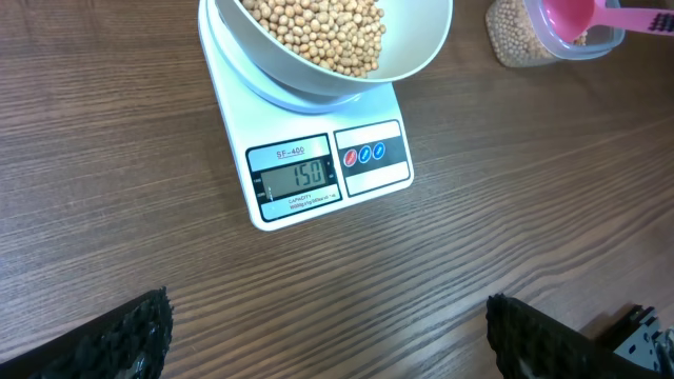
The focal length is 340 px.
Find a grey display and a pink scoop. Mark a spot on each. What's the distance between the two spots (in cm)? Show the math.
Grey display: at (300, 177), depth ≈ 26.2 cm
Pink scoop: at (645, 21), depth ≈ 32.9 cm
Gap in the image plane ≈ 36.1 cm
Depth gap = 32.9 - 26.2 = 6.7 cm
Distance = sqrt(gap in the image plane^2 + depth gap^2) = sqrt(36.1^2 + 6.7^2) = 36.7 cm
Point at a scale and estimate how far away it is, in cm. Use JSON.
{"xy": [321, 148], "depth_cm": 27.0}
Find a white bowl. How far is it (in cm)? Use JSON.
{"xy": [417, 19], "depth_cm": 25.8}
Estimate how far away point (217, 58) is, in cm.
24.4
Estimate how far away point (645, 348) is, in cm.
40.7
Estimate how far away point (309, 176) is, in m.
0.265
